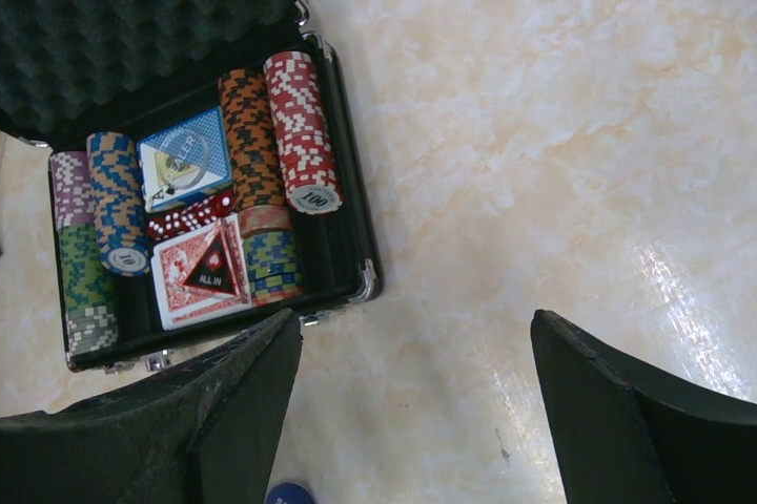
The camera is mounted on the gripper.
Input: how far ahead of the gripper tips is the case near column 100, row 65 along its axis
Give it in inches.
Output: It's 10.4 inches.
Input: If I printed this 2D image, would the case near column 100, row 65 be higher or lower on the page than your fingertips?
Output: In the 2D image, the case near column 100, row 65 appears higher than the fingertips.
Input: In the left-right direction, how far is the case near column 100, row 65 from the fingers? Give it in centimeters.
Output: Best guess: 25.6 centimeters to the left.
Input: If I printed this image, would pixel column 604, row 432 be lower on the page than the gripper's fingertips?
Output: Yes.
